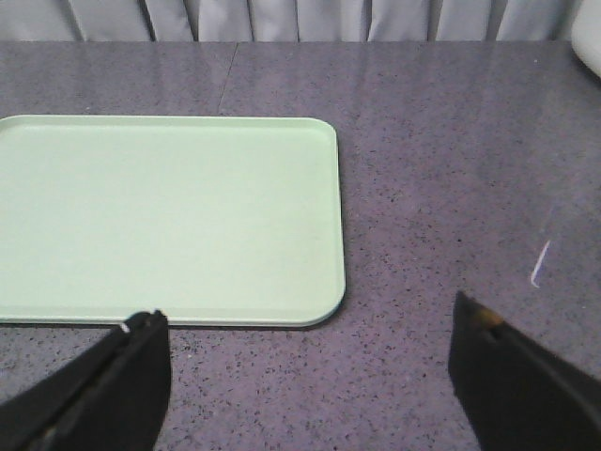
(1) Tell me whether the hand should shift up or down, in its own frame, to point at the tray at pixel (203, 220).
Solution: down
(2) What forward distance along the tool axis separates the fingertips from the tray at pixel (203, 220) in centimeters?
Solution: 27.7
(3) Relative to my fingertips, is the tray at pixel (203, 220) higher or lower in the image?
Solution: higher
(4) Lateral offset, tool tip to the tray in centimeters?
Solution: left: 8.7
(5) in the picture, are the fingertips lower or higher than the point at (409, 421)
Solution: higher
